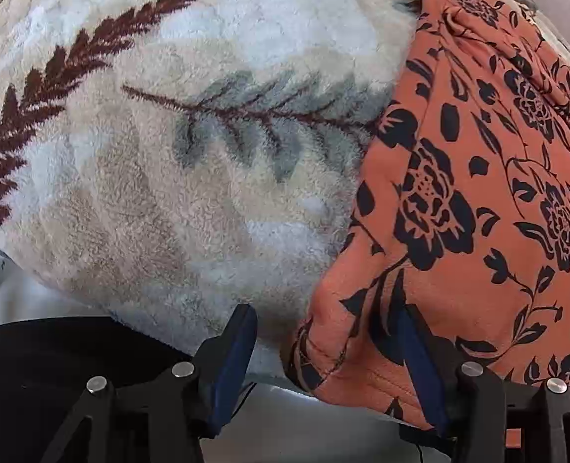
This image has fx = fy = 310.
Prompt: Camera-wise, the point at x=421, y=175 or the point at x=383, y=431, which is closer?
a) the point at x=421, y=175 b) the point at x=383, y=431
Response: a) the point at x=421, y=175

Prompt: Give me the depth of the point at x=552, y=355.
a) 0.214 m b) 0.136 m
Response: b) 0.136 m

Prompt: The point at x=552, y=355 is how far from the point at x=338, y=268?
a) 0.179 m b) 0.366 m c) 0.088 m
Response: a) 0.179 m

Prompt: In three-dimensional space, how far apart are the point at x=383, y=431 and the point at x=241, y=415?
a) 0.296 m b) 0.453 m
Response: a) 0.296 m

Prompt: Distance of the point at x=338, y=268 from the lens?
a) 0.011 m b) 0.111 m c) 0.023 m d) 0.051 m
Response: b) 0.111 m

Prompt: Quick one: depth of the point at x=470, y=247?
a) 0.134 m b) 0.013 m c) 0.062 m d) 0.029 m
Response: a) 0.134 m

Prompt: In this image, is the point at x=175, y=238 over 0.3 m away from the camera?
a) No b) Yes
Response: a) No

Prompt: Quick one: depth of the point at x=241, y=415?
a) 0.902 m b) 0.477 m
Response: b) 0.477 m

